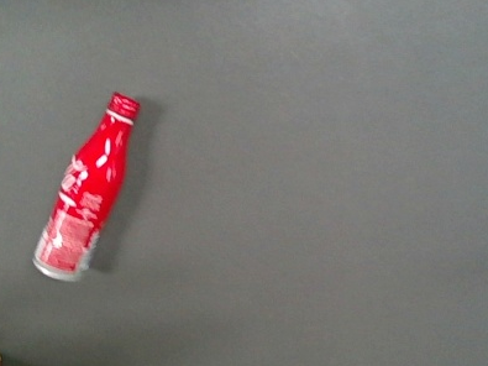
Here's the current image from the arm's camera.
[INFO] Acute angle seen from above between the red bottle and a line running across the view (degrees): 65
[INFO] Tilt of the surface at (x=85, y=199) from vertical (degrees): 86
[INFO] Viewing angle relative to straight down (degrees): 8
